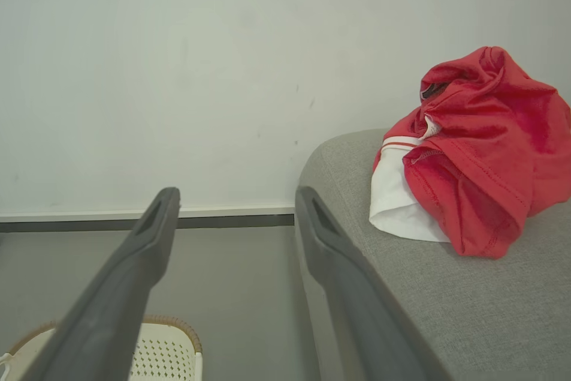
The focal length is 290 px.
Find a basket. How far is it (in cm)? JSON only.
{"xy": [168, 347], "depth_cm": 46.3}
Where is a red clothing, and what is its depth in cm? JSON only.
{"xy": [491, 168], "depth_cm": 24.3}
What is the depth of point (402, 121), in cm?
35.6
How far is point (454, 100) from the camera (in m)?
0.28
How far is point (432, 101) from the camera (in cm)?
30.1
